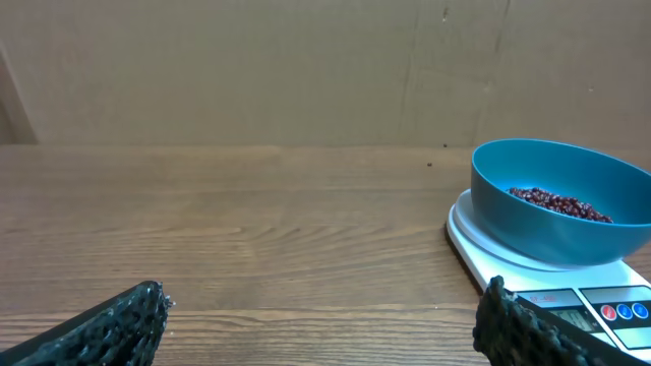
<question>Which way, and how far, should the hand shift sideways to be centered on the blue bowl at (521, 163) in inches? Format: JSON Use signs: + is left.</question>
<answer>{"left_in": -9.3}</answer>
<question>how much distance between gripper fingers and the white scale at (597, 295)
I need it in inches. Format: JSON</question>
<answer>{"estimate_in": 12.6}</answer>
<question>How far forward must the end effector still travel before its fingertips draw even with the blue bowl in inches? Format: JSON</question>
<answer>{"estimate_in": 11.7}</answer>
